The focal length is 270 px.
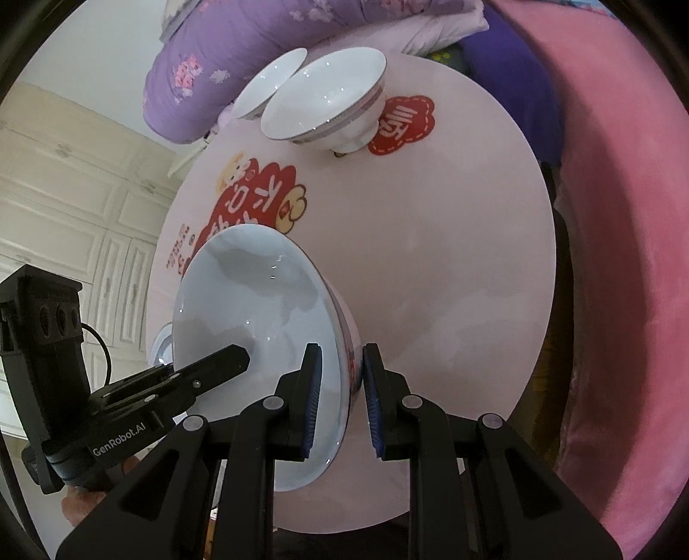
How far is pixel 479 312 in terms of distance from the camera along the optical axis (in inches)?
5.03

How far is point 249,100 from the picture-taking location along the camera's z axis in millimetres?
251

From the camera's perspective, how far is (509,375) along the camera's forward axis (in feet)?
0.361

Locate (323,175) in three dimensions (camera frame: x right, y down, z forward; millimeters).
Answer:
(-14, -93, 216)

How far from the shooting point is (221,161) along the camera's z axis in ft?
1.138

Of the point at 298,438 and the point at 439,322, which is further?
the point at 439,322

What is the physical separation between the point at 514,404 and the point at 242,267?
16.8 centimetres

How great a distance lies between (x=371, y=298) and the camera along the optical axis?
16.6 centimetres

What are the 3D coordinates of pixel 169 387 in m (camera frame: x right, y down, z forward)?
(-0.092, 0.057, 0.115)

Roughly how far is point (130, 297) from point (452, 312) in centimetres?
188.9

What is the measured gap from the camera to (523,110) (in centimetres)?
31.7

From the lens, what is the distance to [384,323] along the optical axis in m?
0.158

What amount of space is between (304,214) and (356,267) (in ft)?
0.242

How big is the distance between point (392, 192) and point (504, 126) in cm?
9.9

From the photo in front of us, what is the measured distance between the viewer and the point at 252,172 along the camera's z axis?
0.932 ft

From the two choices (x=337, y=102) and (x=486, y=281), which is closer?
(x=486, y=281)
